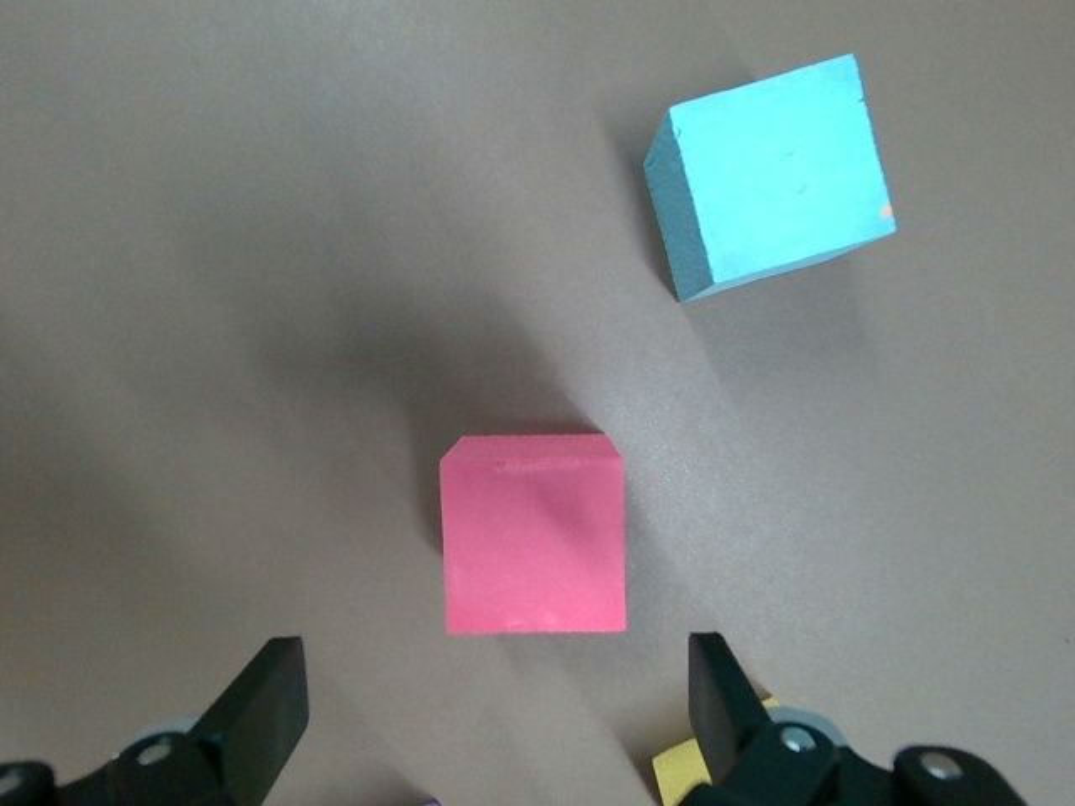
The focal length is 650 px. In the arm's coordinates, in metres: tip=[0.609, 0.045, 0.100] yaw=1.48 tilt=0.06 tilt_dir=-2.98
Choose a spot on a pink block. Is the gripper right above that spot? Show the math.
Pink block: pixel (531, 504)
Going straight down, the gripper lands at: (508, 581)
Gap right in the image ≈ 0.008 m
Gap up in the image ≈ 0.026 m
Image right, in the arm's axes = (cos(yaw), sin(yaw)) = (cos(1.48), sin(1.48)) = (0.091, 0.996)
Image up, in the arm's axes = (-sin(yaw), cos(yaw)) = (-0.996, 0.091)
Move = gap right × image right + gap up × image up = 0.008 × (0.091, 0.996) + 0.026 × (-0.996, 0.091) = (-0.025, 0.010) m
New position = tip + move = (0.609, 0.045) + (-0.025, 0.010) = (0.584, 0.055) m
Distance to move = √((-0.025)² + 0.010²) = 0.027 m
Lined up (within 0.02 m)? 0.027 ≥ 0.02, so no
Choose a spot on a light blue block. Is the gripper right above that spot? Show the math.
Light blue block: pixel (763, 168)
Going straight down, the gripper lands at: (508, 581)
Gap right in the image ≈ 0.083 m
Gap up in the image ≈ 0.131 m
Image right, in the arm's axes = (cos(yaw), sin(yaw)) = (cos(1.48), sin(1.48)) = (0.091, 0.996)
Image up, in the arm's axes = (-sin(yaw), cos(yaw)) = (-0.996, 0.091)
Move = gap right × image right + gap up × image up = 0.083 × (0.091, 0.996) + 0.131 × (-0.996, 0.091) = (-0.123, 0.095) m
New position = tip + move = (0.609, 0.045) + (-0.123, 0.095) = (0.486, 0.140) m
Distance to move = √((-0.123)² + 0.095²) = 0.155 m
Lined up (within 0.02 m)? 0.155 ≥ 0.02, so no
